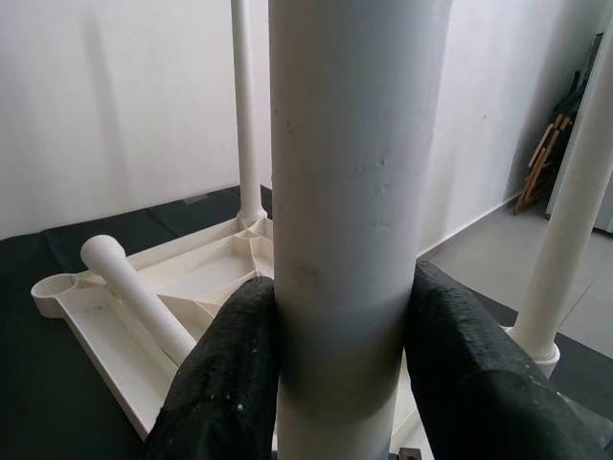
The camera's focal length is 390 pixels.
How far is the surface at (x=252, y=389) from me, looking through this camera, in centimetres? 6.4
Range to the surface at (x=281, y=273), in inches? 3.1
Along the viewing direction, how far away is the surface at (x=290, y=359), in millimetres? 84
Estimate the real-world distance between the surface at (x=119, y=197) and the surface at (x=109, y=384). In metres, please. 0.499
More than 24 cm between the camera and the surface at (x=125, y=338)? yes
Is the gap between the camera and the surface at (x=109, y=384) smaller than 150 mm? no
